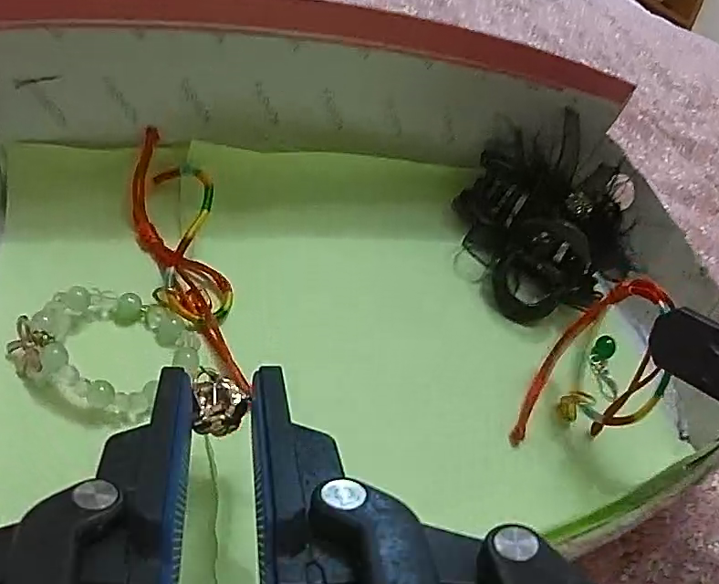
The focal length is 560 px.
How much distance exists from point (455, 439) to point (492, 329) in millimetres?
53

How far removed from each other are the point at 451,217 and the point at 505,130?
0.045 metres

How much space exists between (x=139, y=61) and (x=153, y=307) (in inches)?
3.18

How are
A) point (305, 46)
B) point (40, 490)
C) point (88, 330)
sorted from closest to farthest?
point (40, 490)
point (88, 330)
point (305, 46)

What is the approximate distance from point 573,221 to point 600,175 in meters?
0.052

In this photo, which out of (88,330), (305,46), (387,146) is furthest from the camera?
(387,146)

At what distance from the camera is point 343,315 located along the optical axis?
0.194m

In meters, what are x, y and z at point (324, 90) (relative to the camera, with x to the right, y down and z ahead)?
(-0.011, -0.073, 0.195)

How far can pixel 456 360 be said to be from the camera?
0.652ft

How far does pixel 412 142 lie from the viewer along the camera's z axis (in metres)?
0.227

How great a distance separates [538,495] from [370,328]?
0.271 ft

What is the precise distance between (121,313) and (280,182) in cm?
7.8

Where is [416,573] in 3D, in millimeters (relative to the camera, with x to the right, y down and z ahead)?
(9, 37, 68)

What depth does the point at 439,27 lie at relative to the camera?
187 millimetres

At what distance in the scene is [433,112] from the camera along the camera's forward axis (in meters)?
0.216

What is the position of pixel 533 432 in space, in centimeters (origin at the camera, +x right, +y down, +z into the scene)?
(6.4, 5.0, 19.0)

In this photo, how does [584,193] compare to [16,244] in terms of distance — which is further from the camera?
[584,193]

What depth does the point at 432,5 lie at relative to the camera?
1.275 feet

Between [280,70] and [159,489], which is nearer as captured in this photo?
[159,489]

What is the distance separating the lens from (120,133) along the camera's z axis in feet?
0.595

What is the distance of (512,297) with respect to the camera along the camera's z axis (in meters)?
0.219

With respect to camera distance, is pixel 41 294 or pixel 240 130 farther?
pixel 240 130

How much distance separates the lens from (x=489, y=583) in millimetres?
71
